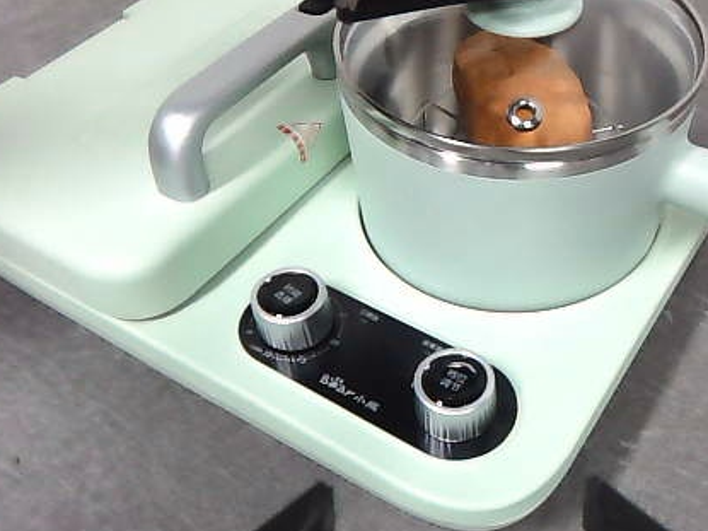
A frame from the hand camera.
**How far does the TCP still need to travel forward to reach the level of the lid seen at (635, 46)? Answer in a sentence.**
Only counting the approach direction, the lid seen at (635, 46) is forward of the fingertip plane by 27.4 cm.

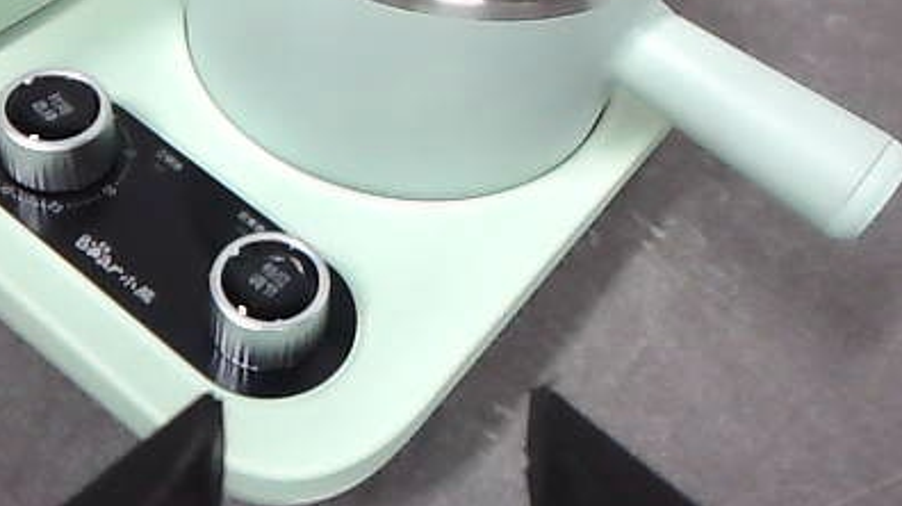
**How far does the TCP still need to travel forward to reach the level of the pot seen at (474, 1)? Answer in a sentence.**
Only counting the approach direction, the pot seen at (474, 1) is forward of the fingertip plane by 15.6 cm.

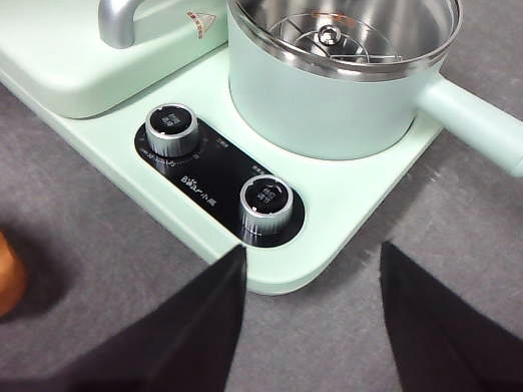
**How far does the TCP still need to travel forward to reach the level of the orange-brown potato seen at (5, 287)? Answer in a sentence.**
Only counting the approach direction, the orange-brown potato seen at (5, 287) is forward of the fingertip plane by 11.1 cm.

